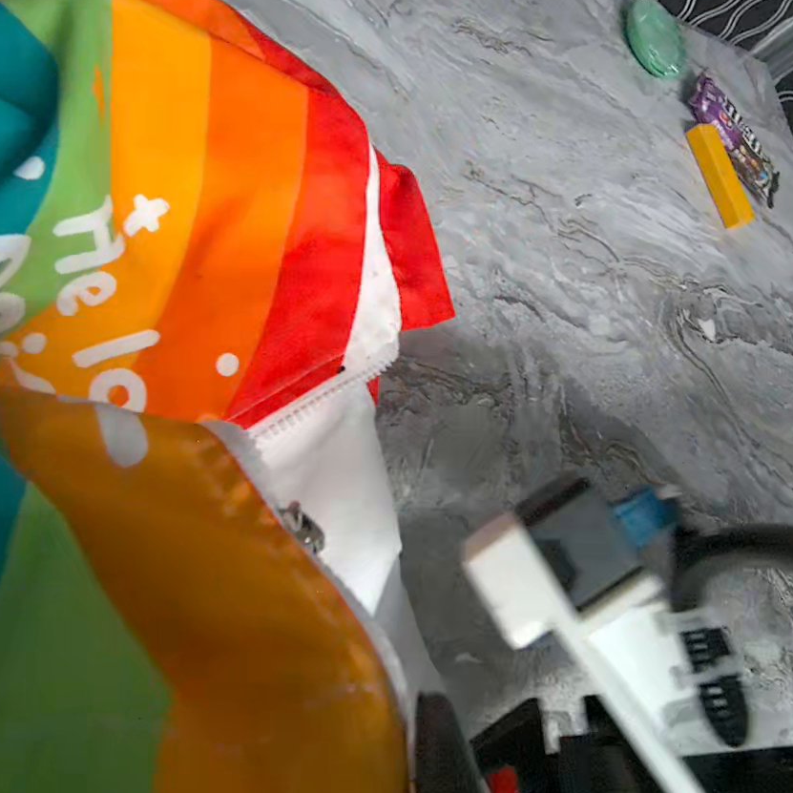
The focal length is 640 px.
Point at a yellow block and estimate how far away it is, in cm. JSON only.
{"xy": [705, 143], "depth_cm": 57.3}
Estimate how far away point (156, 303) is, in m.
0.225
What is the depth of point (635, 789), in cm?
18.3
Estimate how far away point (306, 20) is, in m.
0.367
